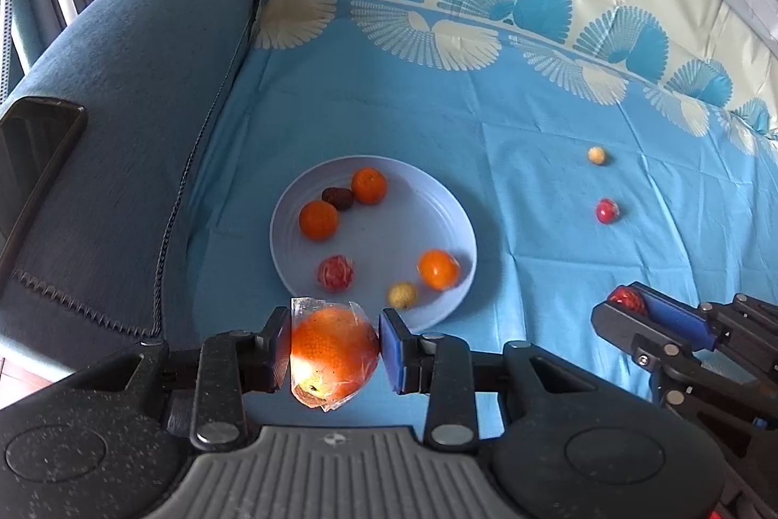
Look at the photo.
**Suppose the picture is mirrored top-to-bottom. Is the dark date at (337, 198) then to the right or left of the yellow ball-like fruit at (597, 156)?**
left

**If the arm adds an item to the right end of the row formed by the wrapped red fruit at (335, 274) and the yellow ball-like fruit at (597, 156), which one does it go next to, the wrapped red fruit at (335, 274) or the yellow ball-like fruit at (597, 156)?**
the yellow ball-like fruit

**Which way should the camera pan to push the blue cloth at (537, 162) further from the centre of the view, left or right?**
left

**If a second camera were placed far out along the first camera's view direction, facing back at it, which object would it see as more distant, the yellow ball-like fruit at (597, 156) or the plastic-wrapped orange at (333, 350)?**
the plastic-wrapped orange

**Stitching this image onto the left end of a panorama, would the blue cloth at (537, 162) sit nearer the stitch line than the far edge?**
yes

